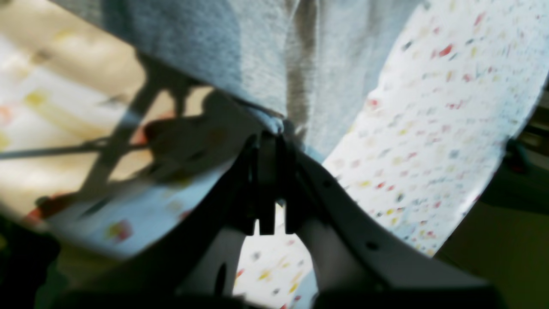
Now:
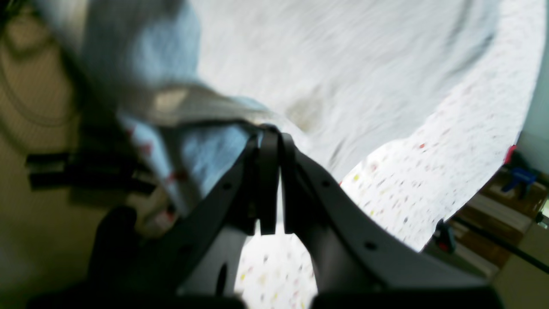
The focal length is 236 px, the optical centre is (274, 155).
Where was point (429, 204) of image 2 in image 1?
[484, 124]
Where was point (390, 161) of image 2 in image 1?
[400, 87]
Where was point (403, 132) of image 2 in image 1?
[405, 39]
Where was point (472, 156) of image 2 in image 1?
[536, 38]
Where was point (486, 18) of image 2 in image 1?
out of view
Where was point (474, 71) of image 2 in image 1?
out of view
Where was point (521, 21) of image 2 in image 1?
out of view
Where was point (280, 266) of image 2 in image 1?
[285, 262]
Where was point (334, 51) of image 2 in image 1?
out of view
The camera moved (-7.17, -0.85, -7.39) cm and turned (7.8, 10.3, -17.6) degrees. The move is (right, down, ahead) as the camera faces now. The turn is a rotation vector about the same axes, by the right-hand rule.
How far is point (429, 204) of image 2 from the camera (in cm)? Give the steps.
Match in image 1: (484, 124)
Lens distortion: small
Corrected for the turn = (484, 124) rotated by (-7.8, -10.3, 17.6) degrees = (415, 209)
Shift in x = 415 - 429 = -14 px
Pixels from centre = 415 - 274 = 141 px
Depth = (focal length × move right - pixels from centre × move ahead) / shift = (236 × (-7.17) - 141 × (-7.39)) / (-14) = (-1692.12 - (-1041.99)) / (-14) = -650.13 / (-14) = 46.4 cm
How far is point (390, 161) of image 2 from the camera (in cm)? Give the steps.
Match in image 1: (400, 87)
Lens distortion: small
Corrected for the turn = (400, 87) rotated by (-7.8, -10.3, 17.6) degrees = (357, 155)
Shift in x = 357 - 390 = -33 px
Pixels from centre = 357 - 274 = 83 px
Depth = (focal length × move right - pixels from centre × move ahead) / shift = (236 × (-7.17) - 83 × (-7.39)) / (-33) = (-1692.12 - (-613.37)) / (-33) = -1078.75 / (-33) = 32.7 cm
